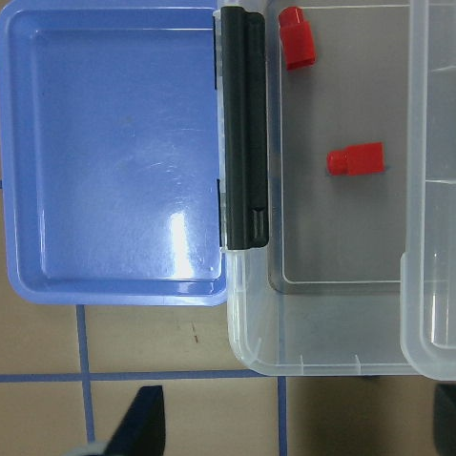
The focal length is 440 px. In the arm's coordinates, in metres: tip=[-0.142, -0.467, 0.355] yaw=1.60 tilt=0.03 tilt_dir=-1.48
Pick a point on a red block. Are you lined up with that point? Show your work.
Red block: at (296, 31)
Going straight down, the gripper lands at: (287, 247)
Error right in the picture ≈ 0.010 m
Error up in the picture ≈ 0.229 m
Picture right, in the arm's axes = (cos(yaw), sin(yaw)) = (cos(1.60), sin(1.60)) = (-0.029, 1.000)
Picture up, in the arm's axes = (-sin(yaw), cos(yaw)) = (-1.000, -0.029)
Move = error right * picture right + error up * picture up = 0.010 * (-0.029, 1.000) + 0.229 * (-1.000, -0.029) = (-0.229, 0.003) m
Goal = tip + move = (-0.142, -0.467) + (-0.229, 0.003) = (-0.371, -0.464) m
Length of the move = sqrt((-0.229)^2 + 0.003^2) = 0.229 m
Lined up (within 0.02 m)? 0.229 >= 0.02, so no
